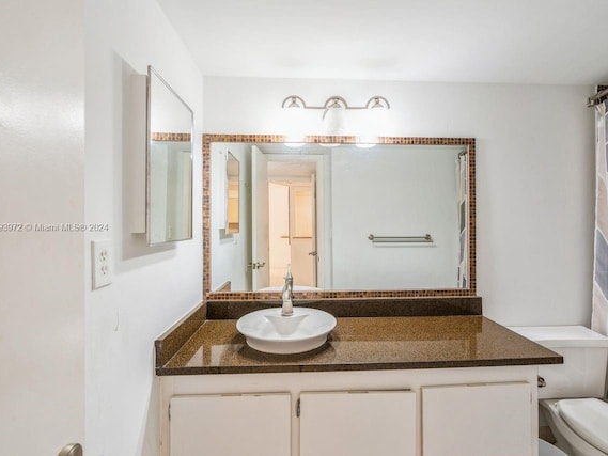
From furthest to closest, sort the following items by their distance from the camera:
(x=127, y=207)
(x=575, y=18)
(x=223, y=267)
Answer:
1. (x=223, y=267)
2. (x=575, y=18)
3. (x=127, y=207)

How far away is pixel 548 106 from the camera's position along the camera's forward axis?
1.85 m

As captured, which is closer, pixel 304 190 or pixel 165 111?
pixel 165 111

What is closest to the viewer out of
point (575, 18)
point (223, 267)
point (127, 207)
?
point (127, 207)

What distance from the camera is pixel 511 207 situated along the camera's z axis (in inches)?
72.5

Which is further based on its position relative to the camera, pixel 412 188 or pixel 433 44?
pixel 412 188

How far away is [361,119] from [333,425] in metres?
1.49

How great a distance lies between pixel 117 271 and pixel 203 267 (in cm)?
83

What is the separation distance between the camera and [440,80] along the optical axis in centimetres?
182

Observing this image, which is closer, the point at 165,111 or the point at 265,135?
the point at 165,111

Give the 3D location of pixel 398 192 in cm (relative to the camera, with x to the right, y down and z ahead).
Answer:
(53, -20, 183)

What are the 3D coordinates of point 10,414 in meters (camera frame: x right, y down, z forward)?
(-0.42, 0.27, 0.49)

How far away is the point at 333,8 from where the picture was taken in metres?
1.24

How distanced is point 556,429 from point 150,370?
1.92m

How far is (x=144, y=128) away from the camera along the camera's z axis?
1057 millimetres

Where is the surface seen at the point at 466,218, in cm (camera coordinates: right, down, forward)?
(92, -5, 182)

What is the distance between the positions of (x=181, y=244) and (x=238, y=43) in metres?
0.94

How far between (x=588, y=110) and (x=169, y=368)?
99.6 inches

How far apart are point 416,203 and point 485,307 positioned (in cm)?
72

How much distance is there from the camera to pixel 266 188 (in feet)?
5.93

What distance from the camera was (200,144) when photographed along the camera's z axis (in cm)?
178

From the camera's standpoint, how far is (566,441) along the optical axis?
1.55m

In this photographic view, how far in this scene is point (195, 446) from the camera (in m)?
1.18
